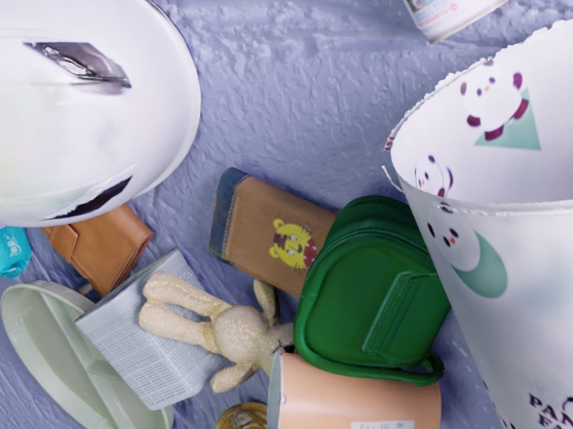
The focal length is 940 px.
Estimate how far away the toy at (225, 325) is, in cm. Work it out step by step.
Edges: (140, 326), (293, 327)
True span ≈ 12.5 cm
Span in pixels = √((293 - 140)² + (327 - 326)²) = 153 px
Distance from the camera = focal length · true span / span in pixels = 940 · 12.5 / 153 = 76.8 cm
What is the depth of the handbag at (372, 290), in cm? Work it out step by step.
Edges: (372, 194), (372, 378)
True span ≈ 12.9 cm
Span in pixels = 378 - 194 = 184 px
Distance from the camera = focal length · true span / span in pixels = 940 · 12.9 / 184 = 65.9 cm
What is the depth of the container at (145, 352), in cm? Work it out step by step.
Edges: (124, 281), (206, 385)
True span ≈ 11.9 cm
Span in pixels = √((206 - 124)² + (385 - 281)²) = 132 px
Distance from the camera = focal length · true span / span in pixels = 940 · 11.9 / 132 = 84.7 cm
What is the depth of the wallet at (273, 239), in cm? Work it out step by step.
Edges: (216, 191), (325, 240)
True span ≈ 9.3 cm
Span in pixels = √((325 - 216)² + (240 - 191)²) = 120 px
Distance from the camera = focal length · true span / span in pixels = 940 · 9.3 / 120 = 72.8 cm
